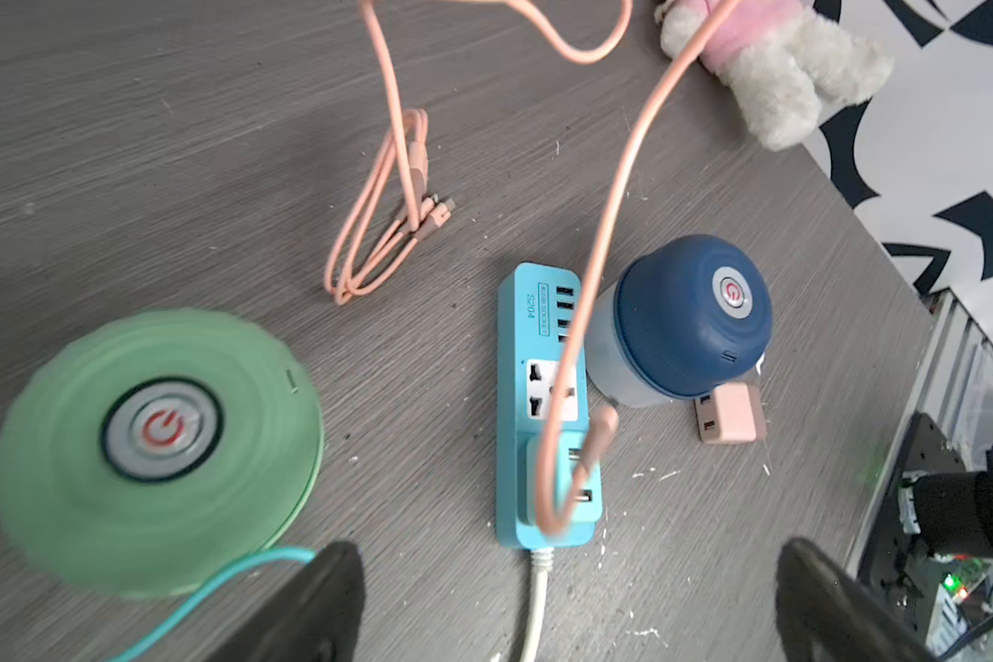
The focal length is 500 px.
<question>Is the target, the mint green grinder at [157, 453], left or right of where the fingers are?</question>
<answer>left</answer>
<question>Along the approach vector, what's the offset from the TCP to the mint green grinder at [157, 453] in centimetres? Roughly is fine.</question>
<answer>4</answer>
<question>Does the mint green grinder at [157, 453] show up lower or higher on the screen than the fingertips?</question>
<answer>higher</answer>
